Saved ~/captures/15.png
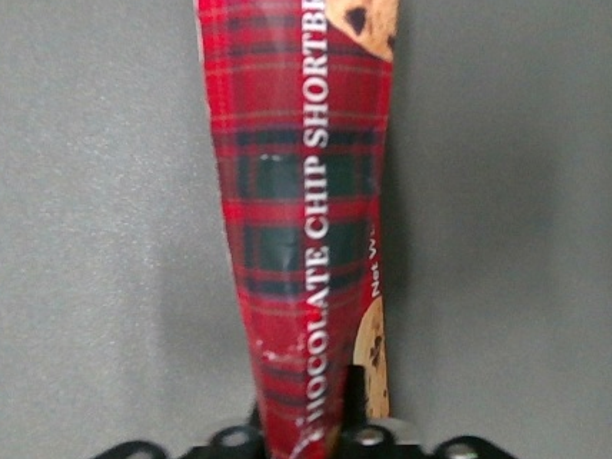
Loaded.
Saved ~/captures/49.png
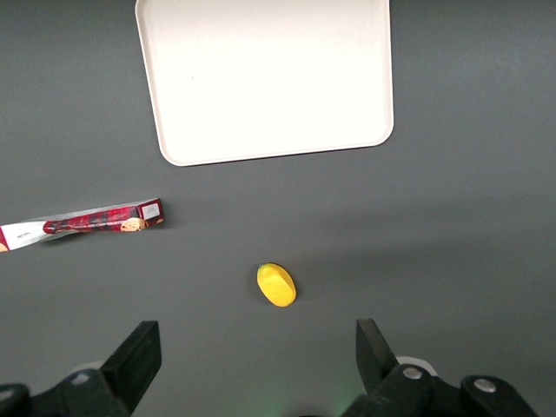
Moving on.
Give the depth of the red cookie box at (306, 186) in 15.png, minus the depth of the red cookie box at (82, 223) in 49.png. -413 mm
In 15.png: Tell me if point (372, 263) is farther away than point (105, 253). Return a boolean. false
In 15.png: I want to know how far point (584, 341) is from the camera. roughly 211 mm
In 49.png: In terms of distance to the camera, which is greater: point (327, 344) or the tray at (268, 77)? point (327, 344)
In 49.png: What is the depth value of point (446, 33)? roughly 505 mm
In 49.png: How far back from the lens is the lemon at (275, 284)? roughly 562 mm
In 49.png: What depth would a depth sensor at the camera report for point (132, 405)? roughly 119 mm
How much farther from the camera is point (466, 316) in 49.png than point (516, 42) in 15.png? 421 mm
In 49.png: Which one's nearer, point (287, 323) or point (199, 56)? point (199, 56)
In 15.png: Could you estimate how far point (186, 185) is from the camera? roughly 189 mm
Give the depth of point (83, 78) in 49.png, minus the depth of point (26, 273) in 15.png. 346 mm
